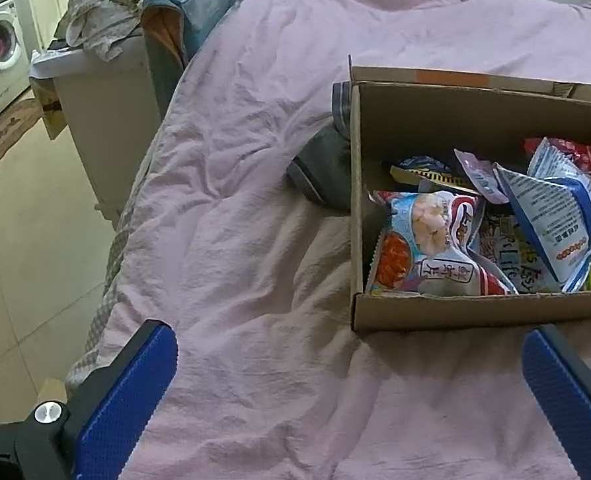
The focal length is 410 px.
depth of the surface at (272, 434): 10.0 in
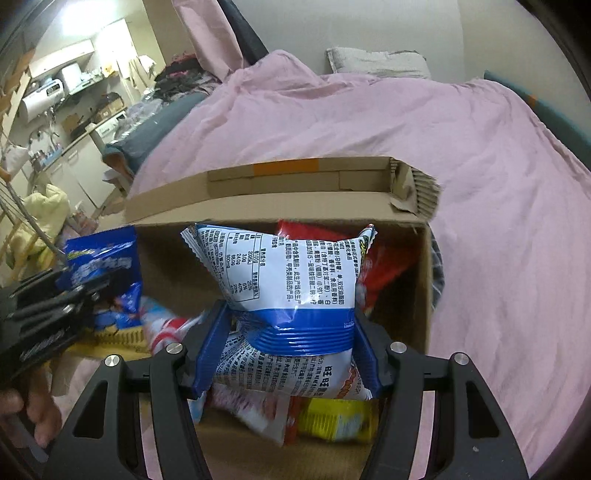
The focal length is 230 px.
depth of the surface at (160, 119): 18.2 in
